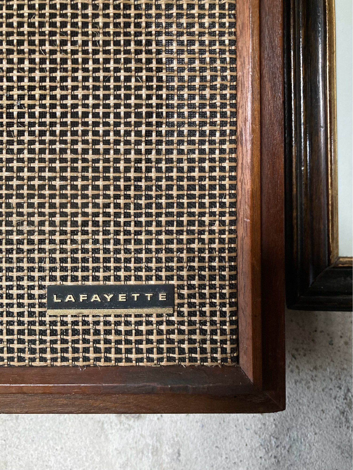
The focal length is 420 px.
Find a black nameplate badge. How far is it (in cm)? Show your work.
Pixel: (110, 299)
Opposite edges: (46, 300), (173, 298)
Apparent size = sqrt((173 - 46)^2 + (300 - 298)^2) = 127 px
True size: about 6.5 cm
Depth = focal length * true size / apparent size = 420 * 6.5 / 127 = 21.5 cm
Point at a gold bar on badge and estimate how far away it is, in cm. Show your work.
Pixel: (106, 311)
Opposite edges: (46, 312), (173, 310)
Apparent size = sqrt((173 - 46)^2 + (312 - 310)^2) = 127 px
True size: about 6.5 cm
Depth = focal length * true size / apparent size = 420 * 6.5 / 127 = 21.5 cm
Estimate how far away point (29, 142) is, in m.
0.216
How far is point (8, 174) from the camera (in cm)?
21.5
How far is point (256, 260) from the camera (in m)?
0.212
